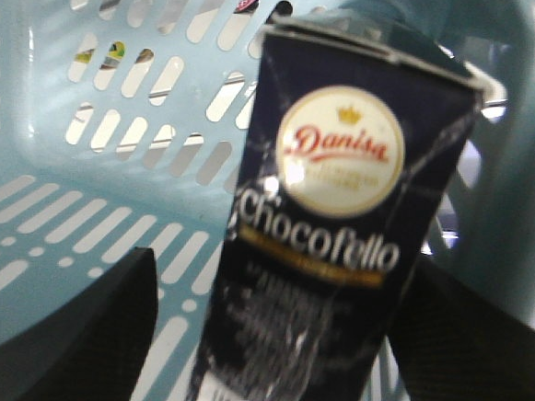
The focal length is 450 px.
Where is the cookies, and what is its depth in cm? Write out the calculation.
Position in the image: (338, 226)
Opposite edges: (233, 196), (424, 236)
Size in the image = √((424 − 233)² + (236 − 196)²) = 195 px
Actual size ≈ 3.8 cm
Depth = focal length × actual size / size in the image = 450 × 3.8 / 195 = 8.8 cm
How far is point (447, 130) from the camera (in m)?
0.079
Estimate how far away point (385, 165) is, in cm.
8.5
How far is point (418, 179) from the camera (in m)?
0.085
